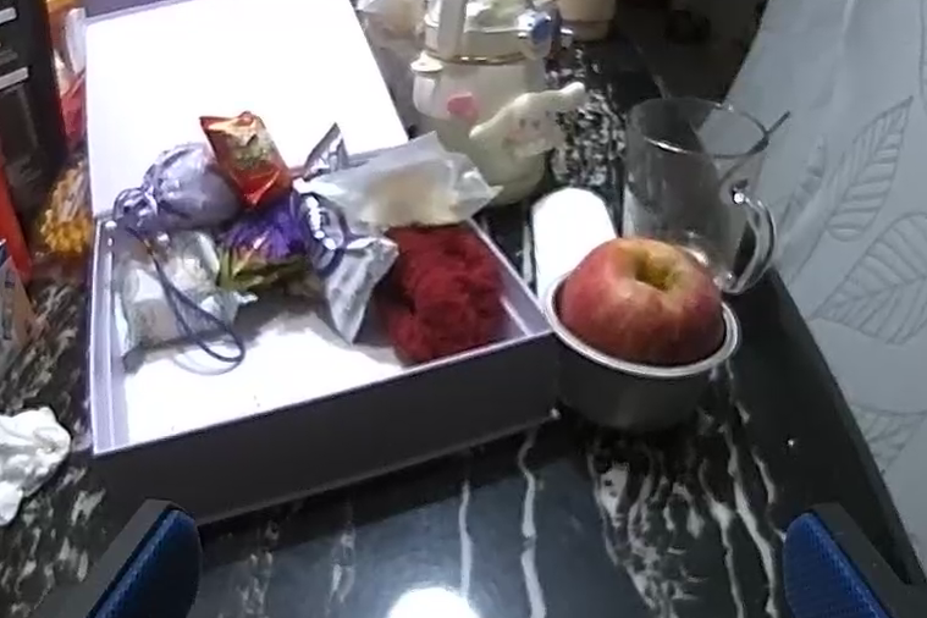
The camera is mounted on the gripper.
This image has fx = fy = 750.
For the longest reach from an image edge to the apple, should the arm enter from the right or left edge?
left
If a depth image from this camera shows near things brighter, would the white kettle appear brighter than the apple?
no
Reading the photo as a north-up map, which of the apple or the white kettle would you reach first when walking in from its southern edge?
the apple
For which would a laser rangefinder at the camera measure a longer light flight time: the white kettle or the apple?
the white kettle
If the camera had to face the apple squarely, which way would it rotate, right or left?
right
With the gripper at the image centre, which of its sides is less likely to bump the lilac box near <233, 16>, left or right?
right
